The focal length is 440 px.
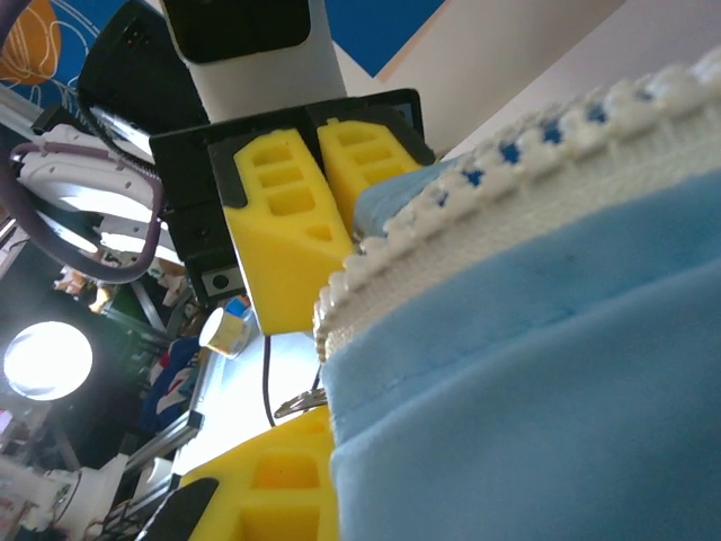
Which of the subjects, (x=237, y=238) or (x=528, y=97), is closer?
(x=237, y=238)

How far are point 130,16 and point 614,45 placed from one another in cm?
47.4

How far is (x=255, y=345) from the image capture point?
0.760 metres

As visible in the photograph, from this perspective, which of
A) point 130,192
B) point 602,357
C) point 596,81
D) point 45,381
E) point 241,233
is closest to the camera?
point 602,357

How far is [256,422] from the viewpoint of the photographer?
2.034ft

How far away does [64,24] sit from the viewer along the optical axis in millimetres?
549

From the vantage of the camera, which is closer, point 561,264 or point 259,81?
point 561,264

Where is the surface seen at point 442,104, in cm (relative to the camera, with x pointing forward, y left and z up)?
(63.6, -12.1, 23.9)

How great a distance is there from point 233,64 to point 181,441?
76.3 cm

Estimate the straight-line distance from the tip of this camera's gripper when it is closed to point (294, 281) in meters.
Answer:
0.035

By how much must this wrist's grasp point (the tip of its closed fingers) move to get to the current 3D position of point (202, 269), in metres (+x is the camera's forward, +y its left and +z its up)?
(0.073, 0.060, 0.034)

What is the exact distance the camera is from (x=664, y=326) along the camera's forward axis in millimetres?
47

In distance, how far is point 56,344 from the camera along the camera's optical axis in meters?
0.732

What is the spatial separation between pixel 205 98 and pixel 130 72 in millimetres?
68

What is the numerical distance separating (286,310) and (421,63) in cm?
58.1

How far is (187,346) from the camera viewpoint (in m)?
1.500

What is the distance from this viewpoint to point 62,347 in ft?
2.421

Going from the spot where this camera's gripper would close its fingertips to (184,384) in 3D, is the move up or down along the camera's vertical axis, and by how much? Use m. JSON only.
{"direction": "down", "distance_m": 0.315}

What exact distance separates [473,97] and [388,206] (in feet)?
1.991

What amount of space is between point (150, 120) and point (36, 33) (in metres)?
0.522

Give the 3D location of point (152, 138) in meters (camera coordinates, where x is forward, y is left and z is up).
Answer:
(0.138, 0.064, 0.041)

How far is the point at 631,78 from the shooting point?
420 mm

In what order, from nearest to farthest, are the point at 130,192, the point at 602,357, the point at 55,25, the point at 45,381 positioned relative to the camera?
the point at 602,357
the point at 130,192
the point at 55,25
the point at 45,381

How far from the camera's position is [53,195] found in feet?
1.229

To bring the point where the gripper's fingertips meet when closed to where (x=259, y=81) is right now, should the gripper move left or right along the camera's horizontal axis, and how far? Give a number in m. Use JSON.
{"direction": "left", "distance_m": 0.035}

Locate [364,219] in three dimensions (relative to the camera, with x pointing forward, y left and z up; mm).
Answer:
(95, -1, 11)

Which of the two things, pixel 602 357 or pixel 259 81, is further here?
pixel 259 81
